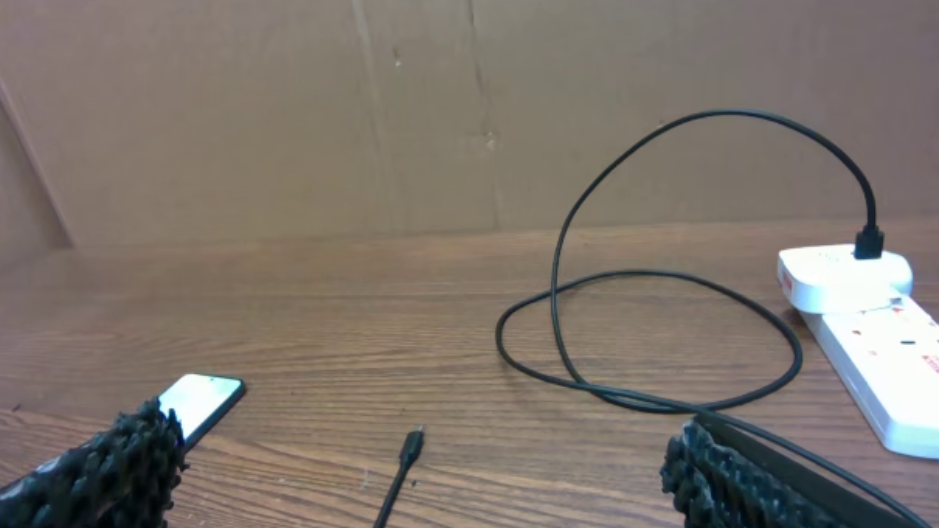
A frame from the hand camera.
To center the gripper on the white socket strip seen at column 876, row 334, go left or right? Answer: Right
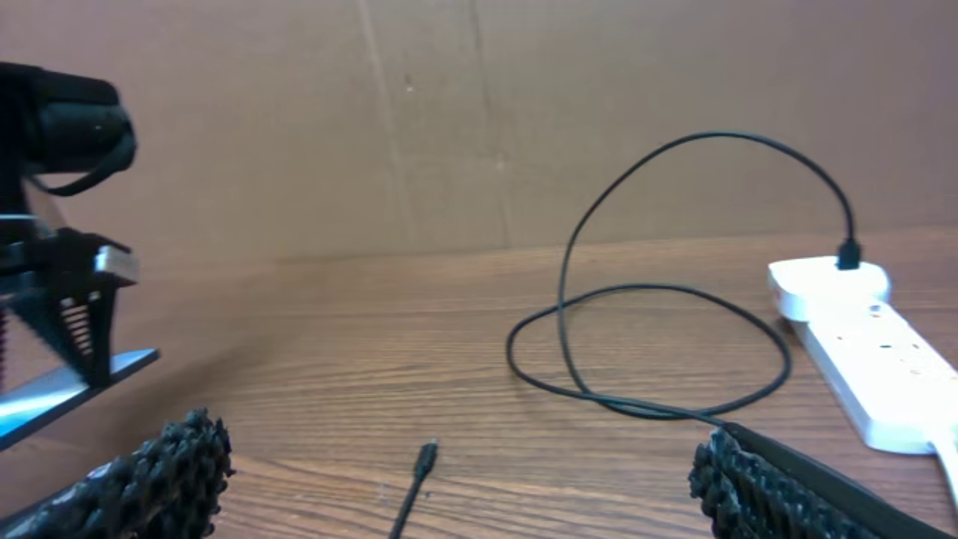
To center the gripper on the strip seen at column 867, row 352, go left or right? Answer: Right
